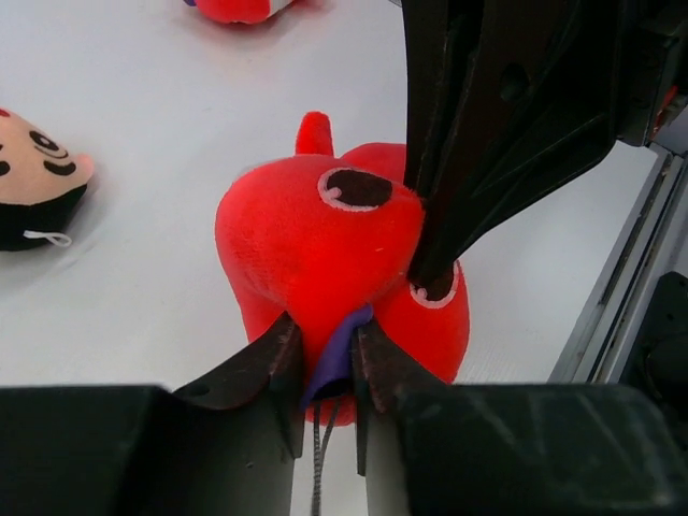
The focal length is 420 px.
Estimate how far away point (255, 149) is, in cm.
40.5
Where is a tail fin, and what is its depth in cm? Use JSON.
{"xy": [314, 139], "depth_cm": 18.8}
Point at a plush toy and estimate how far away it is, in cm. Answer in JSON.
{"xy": [318, 228], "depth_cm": 11.9}
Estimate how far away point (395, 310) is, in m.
0.144
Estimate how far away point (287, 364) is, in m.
0.091
